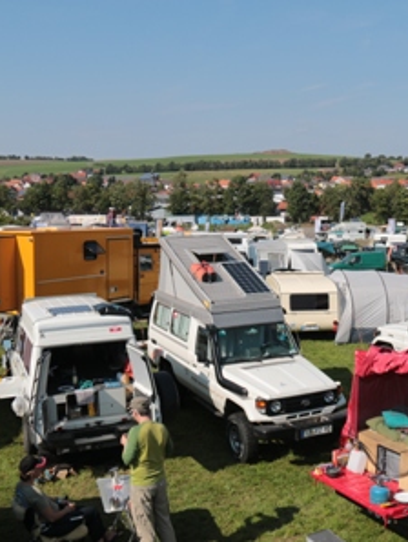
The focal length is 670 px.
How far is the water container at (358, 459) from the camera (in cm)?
802.3
